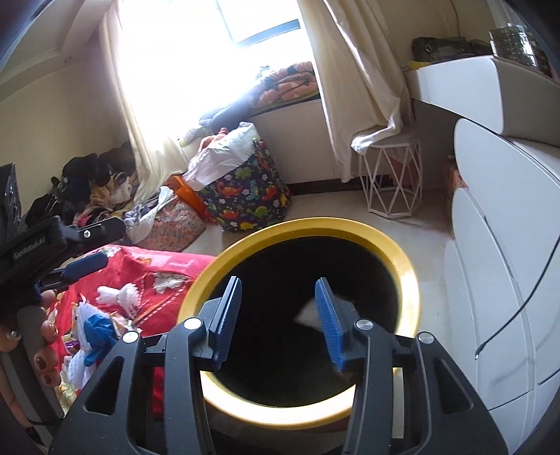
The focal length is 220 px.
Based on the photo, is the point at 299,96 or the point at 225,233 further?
the point at 225,233

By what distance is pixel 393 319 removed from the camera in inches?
6.69

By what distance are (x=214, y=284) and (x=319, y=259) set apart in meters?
0.15

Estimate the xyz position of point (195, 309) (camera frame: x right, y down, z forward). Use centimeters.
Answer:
(-10.4, 10.0, 23.9)

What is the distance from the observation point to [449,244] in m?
0.54

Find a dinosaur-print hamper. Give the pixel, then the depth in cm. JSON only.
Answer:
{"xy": [249, 200], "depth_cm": 118.0}

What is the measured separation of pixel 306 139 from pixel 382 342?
135.0 cm

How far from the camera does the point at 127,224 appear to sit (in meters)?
1.25

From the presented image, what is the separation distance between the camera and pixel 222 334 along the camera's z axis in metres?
0.08

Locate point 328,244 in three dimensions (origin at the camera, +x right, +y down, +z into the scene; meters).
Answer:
(0.068, 0.020, 0.292)

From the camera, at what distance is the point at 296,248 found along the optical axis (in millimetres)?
314

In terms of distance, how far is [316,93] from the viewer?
105.7cm

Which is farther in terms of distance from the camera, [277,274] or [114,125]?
[114,125]

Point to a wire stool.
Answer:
(394,186)

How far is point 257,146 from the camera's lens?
115.0 cm

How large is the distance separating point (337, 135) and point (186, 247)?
125.0 cm

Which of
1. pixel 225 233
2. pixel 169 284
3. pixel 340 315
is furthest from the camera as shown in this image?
pixel 225 233

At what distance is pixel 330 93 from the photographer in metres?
0.90

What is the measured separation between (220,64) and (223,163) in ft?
4.93
